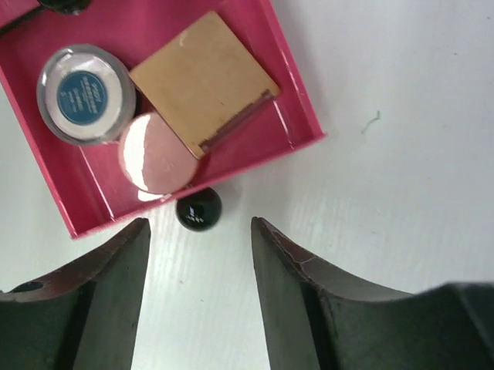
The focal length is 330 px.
Which item is narrower across in real life, the black knob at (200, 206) or the small round compact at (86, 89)? The black knob.
Horizontal direction for moving the small round compact to the black knob? (left/right) Right.
Looking at the frame, which way is the small round compact from the black knob, up or down? Up.
